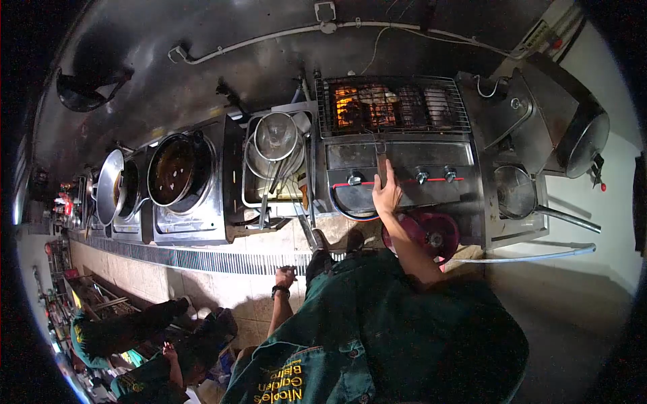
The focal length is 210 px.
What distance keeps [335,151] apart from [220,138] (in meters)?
0.54

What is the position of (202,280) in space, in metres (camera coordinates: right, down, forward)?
(-1.121, 0.663, 1.447)

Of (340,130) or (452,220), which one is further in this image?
(452,220)

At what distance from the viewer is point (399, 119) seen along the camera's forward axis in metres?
0.64

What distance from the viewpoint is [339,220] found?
143.8 cm

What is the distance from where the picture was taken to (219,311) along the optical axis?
1.30 metres

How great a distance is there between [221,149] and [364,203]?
656 mm

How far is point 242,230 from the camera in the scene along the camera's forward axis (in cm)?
89.4

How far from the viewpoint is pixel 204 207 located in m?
0.79

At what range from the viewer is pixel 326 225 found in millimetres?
1460

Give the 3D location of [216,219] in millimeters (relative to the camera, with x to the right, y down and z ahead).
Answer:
(-486, 69, 775)

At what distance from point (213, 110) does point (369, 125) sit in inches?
42.87

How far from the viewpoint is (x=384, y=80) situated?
2.178ft

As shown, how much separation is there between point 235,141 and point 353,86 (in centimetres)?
62.1

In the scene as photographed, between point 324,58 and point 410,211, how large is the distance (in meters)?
0.89

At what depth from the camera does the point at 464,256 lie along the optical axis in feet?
4.41

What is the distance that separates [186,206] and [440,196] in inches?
43.19

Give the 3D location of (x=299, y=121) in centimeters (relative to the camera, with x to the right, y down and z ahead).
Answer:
(-14.0, -35.1, 84.0)

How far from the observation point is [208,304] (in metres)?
1.39
